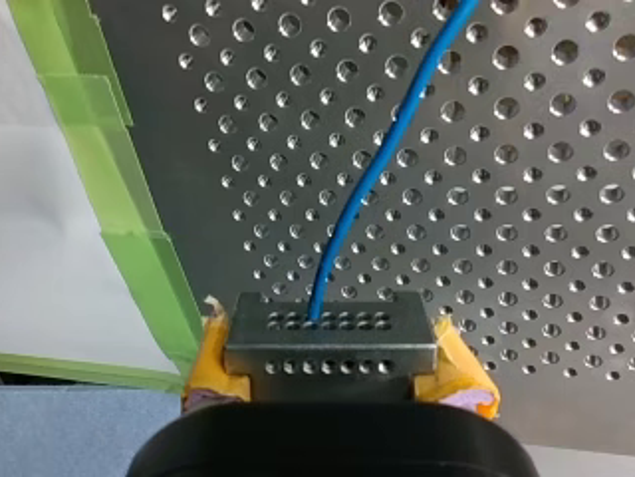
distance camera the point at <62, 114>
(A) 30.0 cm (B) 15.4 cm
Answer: A
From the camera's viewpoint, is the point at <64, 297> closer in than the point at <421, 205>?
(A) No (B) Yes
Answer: A
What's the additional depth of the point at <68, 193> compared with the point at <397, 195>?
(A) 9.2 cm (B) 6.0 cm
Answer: B
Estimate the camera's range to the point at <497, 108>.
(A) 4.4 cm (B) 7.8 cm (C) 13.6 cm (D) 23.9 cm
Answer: D
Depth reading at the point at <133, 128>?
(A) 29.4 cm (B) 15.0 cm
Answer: A
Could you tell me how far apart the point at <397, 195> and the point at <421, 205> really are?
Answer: 1.2 cm
